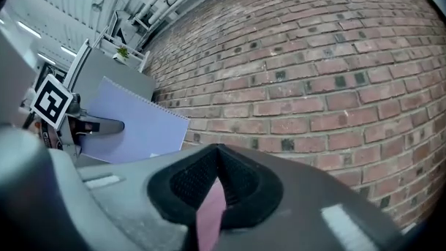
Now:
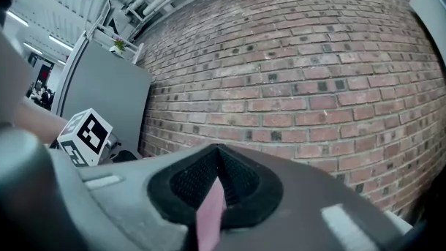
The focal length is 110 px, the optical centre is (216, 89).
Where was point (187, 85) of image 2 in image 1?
[189, 90]
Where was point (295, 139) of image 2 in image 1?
[310, 148]
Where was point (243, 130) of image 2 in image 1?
[247, 138]
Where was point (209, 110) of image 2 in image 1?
[210, 116]
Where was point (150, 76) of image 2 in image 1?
[154, 82]
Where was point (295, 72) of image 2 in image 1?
[306, 67]
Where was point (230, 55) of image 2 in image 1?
[232, 55]
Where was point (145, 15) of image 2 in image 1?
[150, 24]
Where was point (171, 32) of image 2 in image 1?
[175, 38]
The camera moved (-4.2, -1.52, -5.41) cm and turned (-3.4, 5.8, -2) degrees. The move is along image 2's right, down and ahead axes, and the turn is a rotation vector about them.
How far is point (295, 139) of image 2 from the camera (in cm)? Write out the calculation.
Same point in image 1: (310, 148)
Lens distortion: too large to triangulate
Depth by eye ~ 33.0 cm
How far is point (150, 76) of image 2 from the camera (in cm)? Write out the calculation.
Same point in image 1: (154, 82)
Lens distortion: too large to triangulate
Depth by eye ~ 75.3 cm
